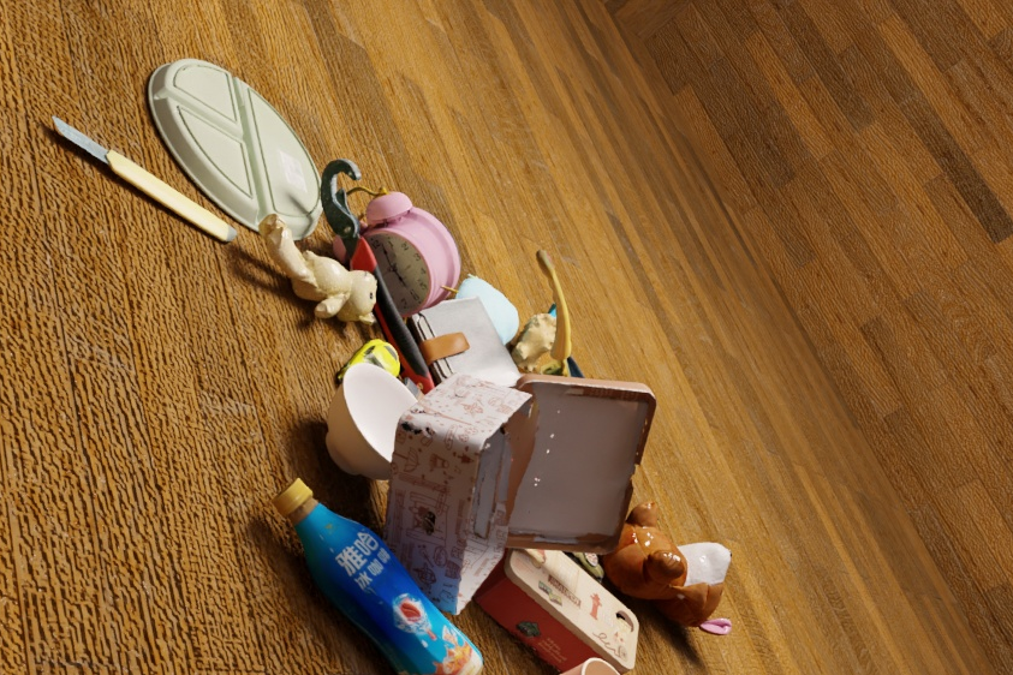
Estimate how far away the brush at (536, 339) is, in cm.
148.6
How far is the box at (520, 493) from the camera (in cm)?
98.7
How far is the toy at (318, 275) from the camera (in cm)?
110.5
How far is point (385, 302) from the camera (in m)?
1.158
